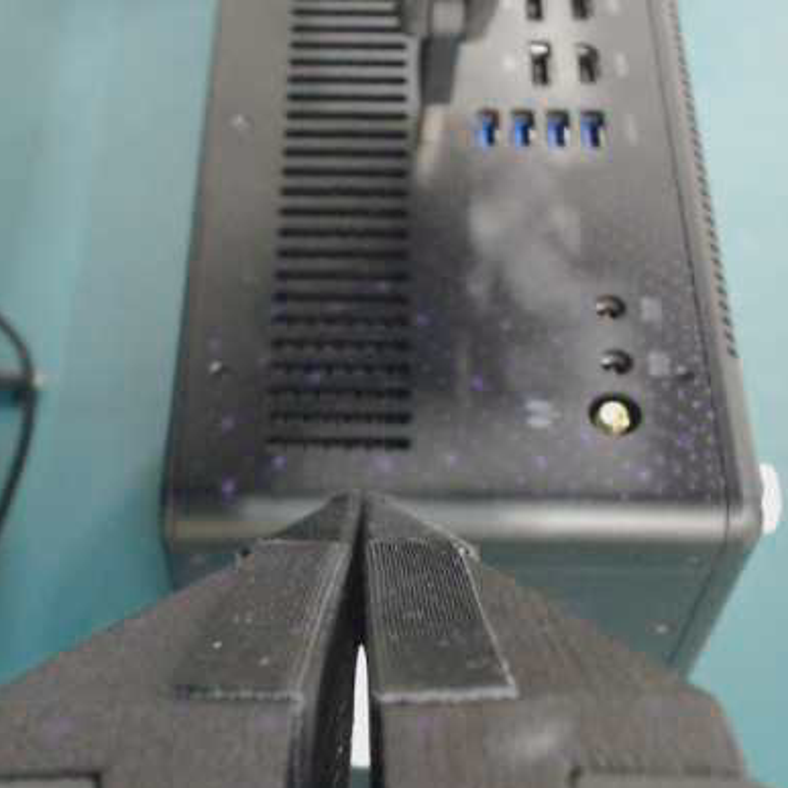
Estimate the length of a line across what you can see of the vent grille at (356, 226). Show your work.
Physical span ≈ 3.1 cm
Edges: (279, 226), (408, 226)
Span in the image = 408 − 279 = 129 px
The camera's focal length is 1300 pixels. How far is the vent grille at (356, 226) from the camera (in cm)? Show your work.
Distance = focal length × physical span ÷ span in the image = 1300 × 3.1 ÷ 129 = 31.2 cm
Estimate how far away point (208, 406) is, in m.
0.280
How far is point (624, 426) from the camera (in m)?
0.283
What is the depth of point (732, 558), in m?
0.281
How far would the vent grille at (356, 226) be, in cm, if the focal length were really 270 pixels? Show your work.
Distance = focal length × physical span ÷ span in the image = 270 × 3.1 ÷ 129 = 6.5 cm
